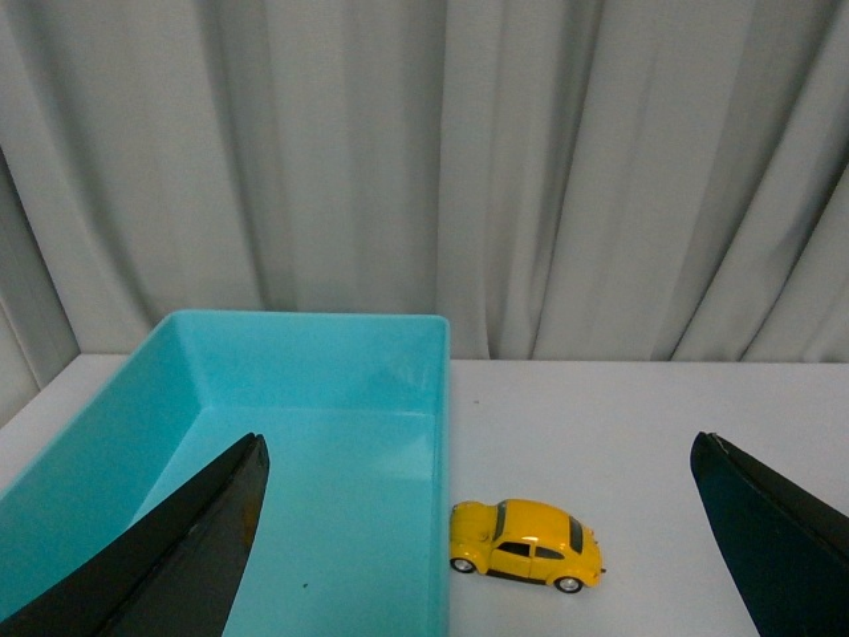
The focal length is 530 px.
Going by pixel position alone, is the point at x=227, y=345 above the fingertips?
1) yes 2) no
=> 1
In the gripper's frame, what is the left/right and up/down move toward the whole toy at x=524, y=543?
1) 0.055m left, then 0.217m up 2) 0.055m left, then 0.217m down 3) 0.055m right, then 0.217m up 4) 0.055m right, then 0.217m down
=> 4
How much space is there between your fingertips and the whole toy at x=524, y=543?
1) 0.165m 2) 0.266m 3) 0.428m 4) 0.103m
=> 2
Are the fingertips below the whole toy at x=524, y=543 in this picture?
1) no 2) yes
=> 1
